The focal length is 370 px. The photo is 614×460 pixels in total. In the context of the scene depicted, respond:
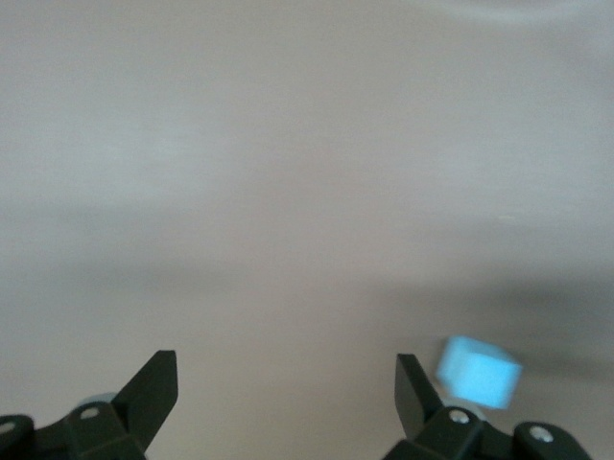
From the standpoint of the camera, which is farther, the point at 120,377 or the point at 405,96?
the point at 120,377

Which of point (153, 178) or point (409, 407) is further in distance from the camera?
point (153, 178)

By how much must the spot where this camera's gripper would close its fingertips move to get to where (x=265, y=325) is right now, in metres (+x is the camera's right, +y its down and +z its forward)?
(-0.051, 0.062, 0.343)

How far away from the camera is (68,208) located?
0.498 m

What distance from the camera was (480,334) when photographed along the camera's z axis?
497 mm

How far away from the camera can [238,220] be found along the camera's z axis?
1.614ft

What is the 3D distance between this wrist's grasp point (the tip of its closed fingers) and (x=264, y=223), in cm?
33.9

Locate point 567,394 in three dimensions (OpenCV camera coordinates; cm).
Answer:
(35.0, 21.8, 50.0)

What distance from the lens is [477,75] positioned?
1.508 feet

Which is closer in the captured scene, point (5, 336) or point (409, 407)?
point (409, 407)

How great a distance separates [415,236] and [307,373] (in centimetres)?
23.8

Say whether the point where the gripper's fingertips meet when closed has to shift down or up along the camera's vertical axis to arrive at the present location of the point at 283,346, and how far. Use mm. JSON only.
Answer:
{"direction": "down", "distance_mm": 92}

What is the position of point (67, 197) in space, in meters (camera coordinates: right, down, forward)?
(-0.326, -0.049, 0.496)

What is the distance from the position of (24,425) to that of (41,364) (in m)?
0.545

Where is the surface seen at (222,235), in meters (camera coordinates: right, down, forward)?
(-0.117, 0.001, 0.495)

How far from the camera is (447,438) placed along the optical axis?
0.312 feet

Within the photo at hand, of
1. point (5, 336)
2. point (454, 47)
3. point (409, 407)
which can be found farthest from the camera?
point (5, 336)

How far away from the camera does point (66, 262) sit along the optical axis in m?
0.507

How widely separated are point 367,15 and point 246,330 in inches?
17.15

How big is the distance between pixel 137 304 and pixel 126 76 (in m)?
0.303

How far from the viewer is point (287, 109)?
473 millimetres

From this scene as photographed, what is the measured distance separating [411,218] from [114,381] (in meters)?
0.472

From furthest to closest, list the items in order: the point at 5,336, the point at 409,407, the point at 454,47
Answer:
the point at 5,336, the point at 454,47, the point at 409,407

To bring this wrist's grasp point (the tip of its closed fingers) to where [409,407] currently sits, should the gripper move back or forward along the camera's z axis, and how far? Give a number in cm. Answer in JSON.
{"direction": "back", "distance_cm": 3.4}

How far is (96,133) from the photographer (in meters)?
0.485

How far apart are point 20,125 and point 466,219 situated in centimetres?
59.9

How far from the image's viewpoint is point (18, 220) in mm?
502
